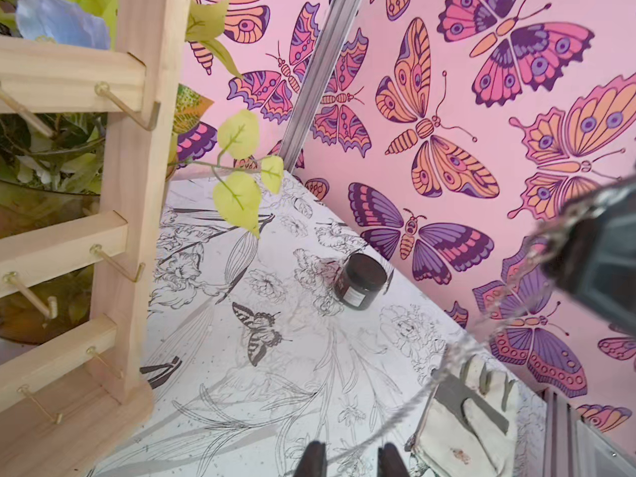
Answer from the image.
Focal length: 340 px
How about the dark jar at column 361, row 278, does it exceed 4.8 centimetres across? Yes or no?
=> Yes.
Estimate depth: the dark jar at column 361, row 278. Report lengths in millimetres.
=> 531
